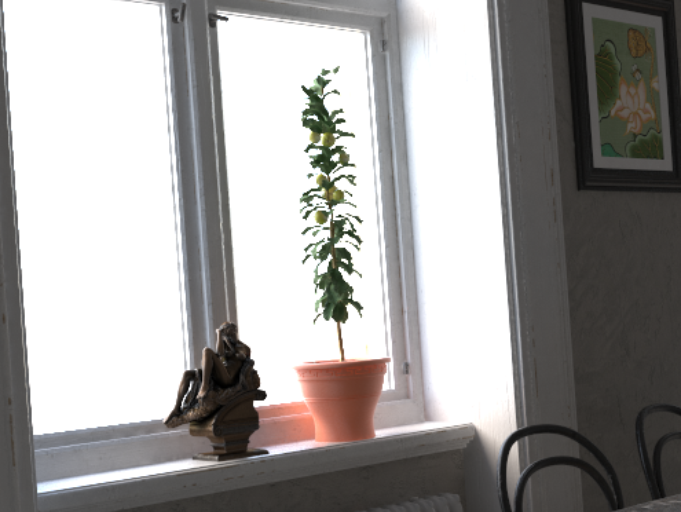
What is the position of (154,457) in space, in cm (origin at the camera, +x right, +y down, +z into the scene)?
(-45, 49, 298)

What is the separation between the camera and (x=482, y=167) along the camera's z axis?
3.32 meters

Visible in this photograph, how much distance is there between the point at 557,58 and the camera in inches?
136

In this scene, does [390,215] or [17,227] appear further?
[390,215]

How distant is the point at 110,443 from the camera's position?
2912mm

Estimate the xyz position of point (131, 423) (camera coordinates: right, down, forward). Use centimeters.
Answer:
(-50, 40, 298)

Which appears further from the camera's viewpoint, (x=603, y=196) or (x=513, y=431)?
(x=603, y=196)

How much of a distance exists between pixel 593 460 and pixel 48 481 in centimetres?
152

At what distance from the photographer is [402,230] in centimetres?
353

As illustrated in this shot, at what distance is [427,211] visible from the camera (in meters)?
3.49

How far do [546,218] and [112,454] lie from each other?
131 cm

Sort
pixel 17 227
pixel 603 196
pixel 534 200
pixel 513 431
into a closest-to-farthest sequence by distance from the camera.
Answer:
pixel 17 227
pixel 513 431
pixel 534 200
pixel 603 196

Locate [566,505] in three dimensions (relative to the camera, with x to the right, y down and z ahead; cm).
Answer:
(62, 69, 329)

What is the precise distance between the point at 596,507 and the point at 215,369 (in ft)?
3.98

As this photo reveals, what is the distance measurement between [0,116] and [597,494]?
196cm

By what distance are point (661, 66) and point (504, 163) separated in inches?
31.6

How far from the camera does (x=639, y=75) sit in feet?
12.1

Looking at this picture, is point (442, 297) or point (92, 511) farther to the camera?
point (442, 297)

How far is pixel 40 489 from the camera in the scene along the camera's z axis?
2.64 meters

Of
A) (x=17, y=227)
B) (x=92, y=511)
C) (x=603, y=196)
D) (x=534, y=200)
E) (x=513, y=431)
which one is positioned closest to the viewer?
(x=17, y=227)

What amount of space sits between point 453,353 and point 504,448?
51 cm

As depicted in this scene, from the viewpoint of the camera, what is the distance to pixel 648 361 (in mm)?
3610

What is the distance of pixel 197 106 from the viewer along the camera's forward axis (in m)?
3.14
